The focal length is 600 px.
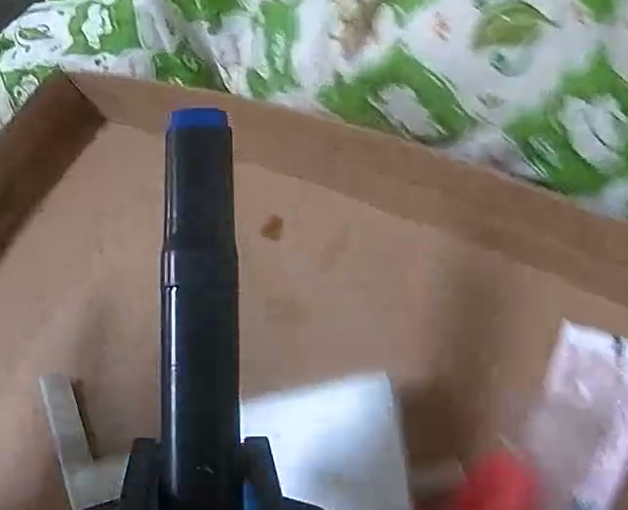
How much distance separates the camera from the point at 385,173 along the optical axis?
214mm

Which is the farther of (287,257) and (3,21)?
(3,21)

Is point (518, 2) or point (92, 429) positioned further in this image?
point (92, 429)

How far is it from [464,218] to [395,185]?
0.028m

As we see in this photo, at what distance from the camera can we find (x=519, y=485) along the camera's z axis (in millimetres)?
150

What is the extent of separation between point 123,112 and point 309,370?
0.171m

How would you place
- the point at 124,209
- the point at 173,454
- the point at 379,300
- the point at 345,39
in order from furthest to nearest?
the point at 124,209
the point at 379,300
the point at 345,39
the point at 173,454

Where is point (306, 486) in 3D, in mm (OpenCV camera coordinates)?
(-1, 63, 157)

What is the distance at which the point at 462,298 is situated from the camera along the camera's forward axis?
0.657 feet

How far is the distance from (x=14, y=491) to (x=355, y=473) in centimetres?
14.6

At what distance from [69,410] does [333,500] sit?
4.73 inches

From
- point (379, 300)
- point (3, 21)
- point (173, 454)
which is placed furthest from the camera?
point (3, 21)

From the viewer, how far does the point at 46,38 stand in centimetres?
28.5

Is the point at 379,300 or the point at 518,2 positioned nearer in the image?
the point at 518,2

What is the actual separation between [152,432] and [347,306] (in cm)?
8.3

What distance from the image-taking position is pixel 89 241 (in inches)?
10.38

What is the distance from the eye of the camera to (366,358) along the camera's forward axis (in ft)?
0.652

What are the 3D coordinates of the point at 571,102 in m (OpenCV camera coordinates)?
(0.078, -0.045, 0.163)

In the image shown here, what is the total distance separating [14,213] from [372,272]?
0.622 feet

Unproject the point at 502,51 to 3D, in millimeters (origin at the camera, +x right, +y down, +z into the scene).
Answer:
(56, -59, 162)

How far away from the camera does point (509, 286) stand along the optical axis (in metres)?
0.198

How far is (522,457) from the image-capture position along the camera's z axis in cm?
15.9

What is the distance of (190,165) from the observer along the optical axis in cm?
11.7
